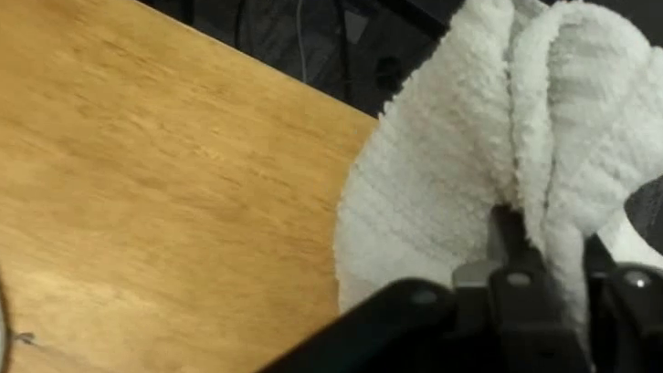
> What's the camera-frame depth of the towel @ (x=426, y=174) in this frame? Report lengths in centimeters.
Around 16.8 centimeters.
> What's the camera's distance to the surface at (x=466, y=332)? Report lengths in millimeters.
About 119 millimeters.
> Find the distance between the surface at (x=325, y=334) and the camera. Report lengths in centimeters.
Estimated at 11.2 centimeters.
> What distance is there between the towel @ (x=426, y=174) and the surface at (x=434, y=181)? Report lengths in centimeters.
Roughly 0.3 centimeters.
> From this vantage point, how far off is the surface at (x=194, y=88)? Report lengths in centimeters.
The surface at (x=194, y=88) sits about 30.5 centimeters away.
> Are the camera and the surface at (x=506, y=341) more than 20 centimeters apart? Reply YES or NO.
NO.
